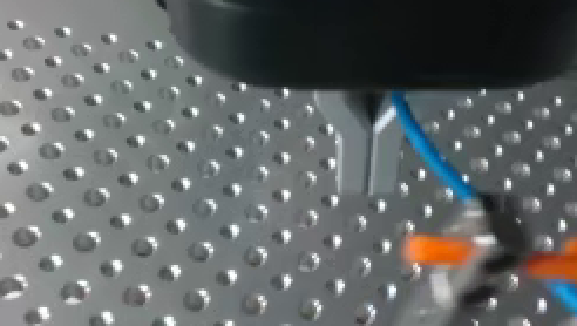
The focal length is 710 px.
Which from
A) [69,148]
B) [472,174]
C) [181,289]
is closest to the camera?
[181,289]

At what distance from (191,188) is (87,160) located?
41 millimetres

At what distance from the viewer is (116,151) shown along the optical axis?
0.28m

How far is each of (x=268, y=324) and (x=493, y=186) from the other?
0.403 ft

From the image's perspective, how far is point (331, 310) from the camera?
25.6 cm

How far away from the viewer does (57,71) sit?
0.31 metres

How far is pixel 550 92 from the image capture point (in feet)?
1.17

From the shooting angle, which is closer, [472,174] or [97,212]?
[97,212]

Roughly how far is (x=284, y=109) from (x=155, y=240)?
89 millimetres

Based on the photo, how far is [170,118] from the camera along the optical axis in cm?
30.2

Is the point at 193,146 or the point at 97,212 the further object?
the point at 193,146

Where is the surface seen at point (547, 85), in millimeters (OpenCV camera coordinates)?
(133, -40, 361)

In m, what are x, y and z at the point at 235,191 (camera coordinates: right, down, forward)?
(-0.021, 0.011, 0.286)

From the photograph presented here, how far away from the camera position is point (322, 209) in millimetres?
284

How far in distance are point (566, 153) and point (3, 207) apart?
0.24 metres

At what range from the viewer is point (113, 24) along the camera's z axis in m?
0.33

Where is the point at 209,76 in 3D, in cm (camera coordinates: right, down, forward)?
(-3.5, -3.9, 32.2)

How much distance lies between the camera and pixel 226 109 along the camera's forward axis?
311mm

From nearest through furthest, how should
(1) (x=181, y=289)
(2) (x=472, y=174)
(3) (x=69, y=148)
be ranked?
1. (1) (x=181, y=289)
2. (3) (x=69, y=148)
3. (2) (x=472, y=174)

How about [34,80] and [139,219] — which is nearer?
[139,219]

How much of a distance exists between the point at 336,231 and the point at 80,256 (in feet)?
0.31

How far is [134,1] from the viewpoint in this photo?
0.35 meters

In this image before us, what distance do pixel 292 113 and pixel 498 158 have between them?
96mm
